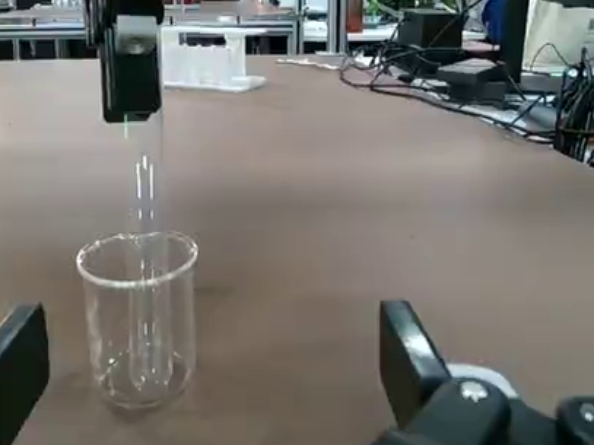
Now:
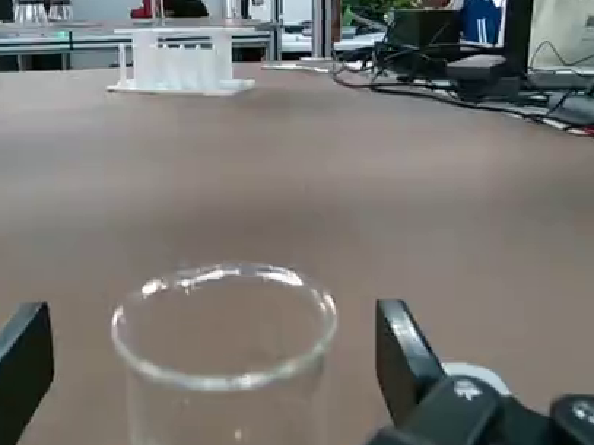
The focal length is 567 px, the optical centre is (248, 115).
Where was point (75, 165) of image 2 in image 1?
[99, 155]
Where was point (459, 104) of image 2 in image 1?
[444, 107]
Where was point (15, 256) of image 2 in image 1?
[51, 227]
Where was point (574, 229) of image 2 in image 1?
[477, 225]
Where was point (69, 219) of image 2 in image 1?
[91, 201]
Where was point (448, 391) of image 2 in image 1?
on the gripper
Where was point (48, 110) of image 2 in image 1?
[80, 101]
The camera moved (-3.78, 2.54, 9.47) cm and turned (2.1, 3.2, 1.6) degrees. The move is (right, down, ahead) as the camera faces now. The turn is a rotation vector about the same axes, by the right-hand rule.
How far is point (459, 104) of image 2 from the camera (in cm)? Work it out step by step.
In image 1: (444, 107)
Lens distortion: small
Without the rotation = (444, 107) rotated by (-2.1, -3.2, -1.6) degrees = (409, 123)
Shift in x = 409 - 459 = -50 px
Pixels from centre = 409 - 248 = 161 px
Depth = (focal length * move right - pixels from centre * move ahead) / shift = (567 * (-3.78) - 161 * 9.47) / (-50) = (-2143.26 - 1524.67) / (-50) = -3667.93 / (-50) = 73.4 cm
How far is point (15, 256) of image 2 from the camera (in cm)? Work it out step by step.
In image 1: (51, 227)
Lens distortion: small
Without the rotation = (51, 227) rotated by (-2.1, -3.2, -1.6) degrees = (17, 257)
Shift in x = 17 - 15 = 2 px, too small to triangulate
Depth ≈ 29.5 cm
